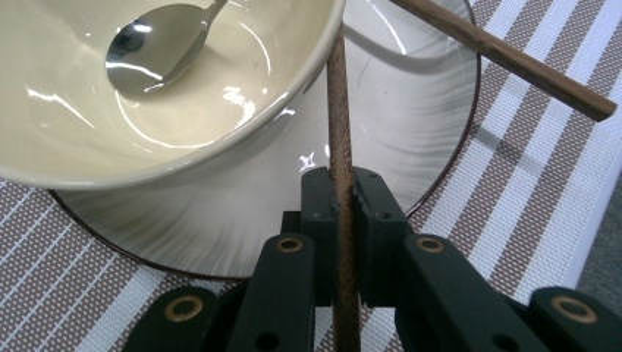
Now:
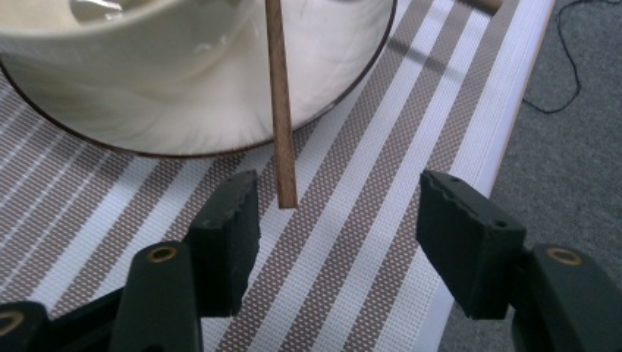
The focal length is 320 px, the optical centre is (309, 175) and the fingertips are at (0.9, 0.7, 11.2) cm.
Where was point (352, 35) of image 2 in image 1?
[418, 118]
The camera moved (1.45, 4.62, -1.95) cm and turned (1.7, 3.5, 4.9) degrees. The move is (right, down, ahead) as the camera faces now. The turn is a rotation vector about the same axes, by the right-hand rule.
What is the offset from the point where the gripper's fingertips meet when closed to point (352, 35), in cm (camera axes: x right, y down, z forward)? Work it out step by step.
Same point in image 1: (418, 118)
Lens distortion: small
With the camera's turn undone = (418, 118) rotated by (-1.7, -3.5, -4.9) degrees = (391, 121)
Parallax in y = 121 - 35 = 86 px
Pixels from centre = 121 - 175 = -54 px
Depth = (focal length * move down - pixels from centre * move ahead) / parallax = (320 * 4.62 - (-54) * (-1.95)) / 86 = (1478.4 - 105.3) / 86 = 1373.1 / 86 = 16.0 cm
Right of the camera = (x - centre x) * depth / focal length = (352 - 309) * 16.0 / 320 = 2.1 cm
Down from the camera = (y - centre y) * depth / focal length = (35 - 175) * 16.0 / 320 = -7.0 cm
Offset = (right, down, depth) - fingertips = (2.1, -7.0, 16.0) - (0.9, 0.7, 11.2) = (1.2, -7.7, 4.8) cm
Between the fingers? no
